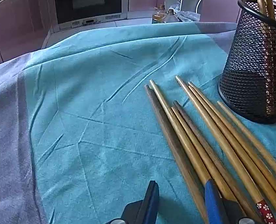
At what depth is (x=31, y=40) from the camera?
145.5 centimetres

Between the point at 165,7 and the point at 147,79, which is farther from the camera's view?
the point at 165,7

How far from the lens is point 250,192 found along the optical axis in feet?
0.37

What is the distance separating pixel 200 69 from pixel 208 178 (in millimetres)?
140

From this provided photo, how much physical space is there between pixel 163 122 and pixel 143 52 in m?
0.11

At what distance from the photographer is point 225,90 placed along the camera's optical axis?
0.18 meters

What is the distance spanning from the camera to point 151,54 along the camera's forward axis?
0.24 meters

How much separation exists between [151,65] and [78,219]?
173 millimetres

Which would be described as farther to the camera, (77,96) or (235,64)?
(77,96)

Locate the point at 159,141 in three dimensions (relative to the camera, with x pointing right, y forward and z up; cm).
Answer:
(1.6, 15.2, -2.2)

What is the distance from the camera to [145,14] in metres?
2.33

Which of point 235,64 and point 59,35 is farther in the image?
point 59,35

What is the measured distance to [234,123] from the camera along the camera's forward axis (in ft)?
0.53

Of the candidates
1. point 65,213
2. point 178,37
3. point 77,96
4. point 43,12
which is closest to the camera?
point 65,213

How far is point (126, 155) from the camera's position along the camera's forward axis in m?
0.14

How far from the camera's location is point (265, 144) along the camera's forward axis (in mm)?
145

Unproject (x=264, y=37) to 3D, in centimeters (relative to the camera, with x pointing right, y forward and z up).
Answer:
(9.1, 12.2, 6.0)

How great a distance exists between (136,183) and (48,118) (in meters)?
0.10

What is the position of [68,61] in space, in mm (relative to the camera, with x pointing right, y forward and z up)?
(-82, 219, 59)

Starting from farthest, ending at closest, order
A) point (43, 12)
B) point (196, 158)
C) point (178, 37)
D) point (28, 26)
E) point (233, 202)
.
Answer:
point (43, 12)
point (28, 26)
point (178, 37)
point (196, 158)
point (233, 202)

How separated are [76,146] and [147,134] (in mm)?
57

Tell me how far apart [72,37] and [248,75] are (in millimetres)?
233

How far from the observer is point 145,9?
2.29 m
